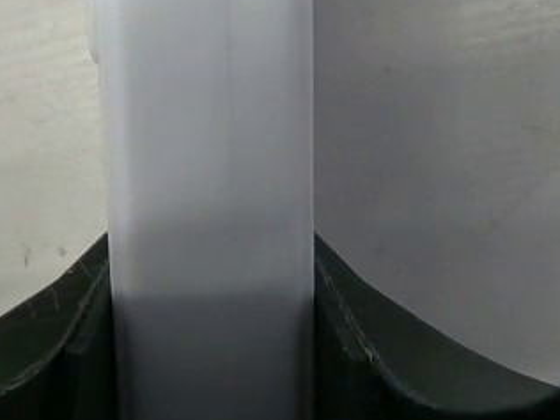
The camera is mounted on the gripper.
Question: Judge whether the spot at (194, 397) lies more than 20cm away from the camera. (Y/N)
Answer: N

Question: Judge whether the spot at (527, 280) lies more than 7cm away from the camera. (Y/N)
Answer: Y

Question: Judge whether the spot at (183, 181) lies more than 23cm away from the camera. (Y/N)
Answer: N

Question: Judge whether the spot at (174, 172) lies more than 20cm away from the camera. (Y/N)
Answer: N

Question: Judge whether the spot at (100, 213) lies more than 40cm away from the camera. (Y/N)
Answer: N

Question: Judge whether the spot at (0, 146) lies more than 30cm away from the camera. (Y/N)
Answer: N

